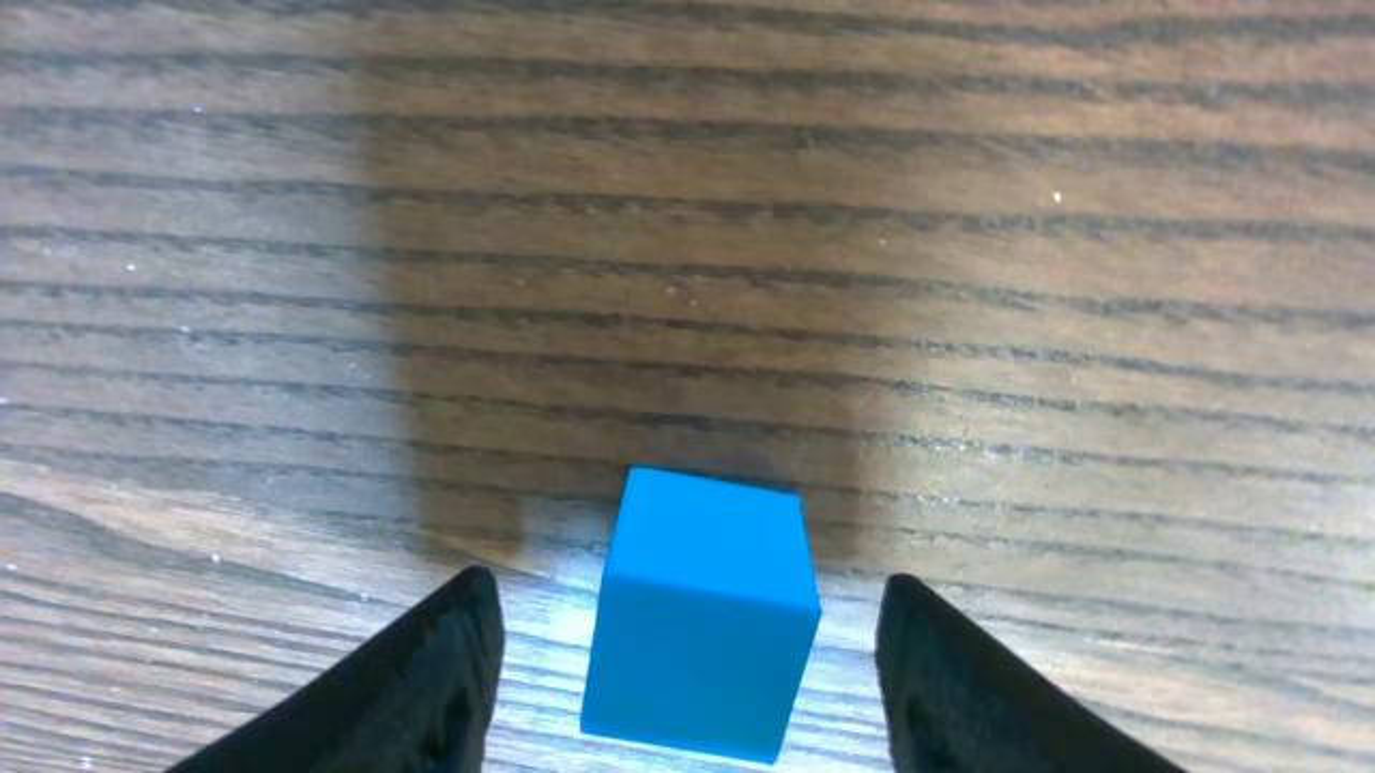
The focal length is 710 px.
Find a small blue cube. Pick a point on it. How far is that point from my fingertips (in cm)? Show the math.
Where the fingertips would meet: pixel (686, 610), depth ≈ 9.9 cm
Small blue cube: pixel (710, 604), depth ≈ 8.2 cm
Ahead = object depth − fingertip depth = 8.2 − 9.9 = -1.7 cm
Right of the fingertips ≈ 0.3 cm
Down from the fingertips ≈ -0.6 cm
Distance = √(ahead² + right² + down²) = √((-1.7)² + 0.3² + (-0.6)²) = 1.8 cm
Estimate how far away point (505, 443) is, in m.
0.10
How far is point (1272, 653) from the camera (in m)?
0.11
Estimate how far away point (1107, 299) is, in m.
0.10
